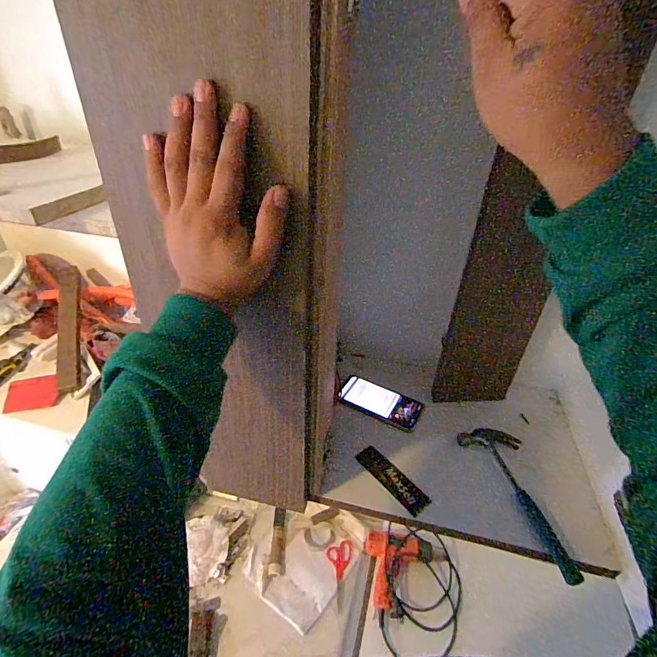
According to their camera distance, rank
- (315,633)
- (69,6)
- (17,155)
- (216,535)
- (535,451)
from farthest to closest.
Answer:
(216,535)
(315,633)
(535,451)
(17,155)
(69,6)

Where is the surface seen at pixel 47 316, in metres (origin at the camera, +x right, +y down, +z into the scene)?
(-0.633, -0.026, 0.849)

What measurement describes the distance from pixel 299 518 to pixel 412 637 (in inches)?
16.60

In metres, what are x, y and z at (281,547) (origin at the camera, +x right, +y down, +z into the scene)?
(-0.137, 0.644, 1.109)

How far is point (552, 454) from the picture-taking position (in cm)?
69.1

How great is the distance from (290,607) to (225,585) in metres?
0.187

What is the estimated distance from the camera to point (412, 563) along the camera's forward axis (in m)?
1.020

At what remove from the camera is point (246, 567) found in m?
1.059

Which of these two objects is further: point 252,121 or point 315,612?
point 315,612

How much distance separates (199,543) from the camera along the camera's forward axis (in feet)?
3.599

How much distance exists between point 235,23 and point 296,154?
0.094 metres

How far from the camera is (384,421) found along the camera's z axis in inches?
27.41

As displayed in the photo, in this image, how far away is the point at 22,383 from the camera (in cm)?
72.4

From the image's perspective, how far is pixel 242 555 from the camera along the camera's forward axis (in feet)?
3.552

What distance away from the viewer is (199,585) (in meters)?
1.030

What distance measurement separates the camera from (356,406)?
709 mm

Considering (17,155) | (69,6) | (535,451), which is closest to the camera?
(69,6)

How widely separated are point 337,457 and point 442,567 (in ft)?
2.139

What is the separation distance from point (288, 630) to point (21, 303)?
3.322ft

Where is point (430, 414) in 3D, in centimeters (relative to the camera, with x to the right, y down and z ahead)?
(19.8, 16.8, 73.0)

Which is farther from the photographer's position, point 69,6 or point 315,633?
point 315,633

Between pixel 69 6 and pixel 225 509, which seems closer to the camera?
pixel 69 6

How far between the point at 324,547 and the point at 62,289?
97.7 centimetres
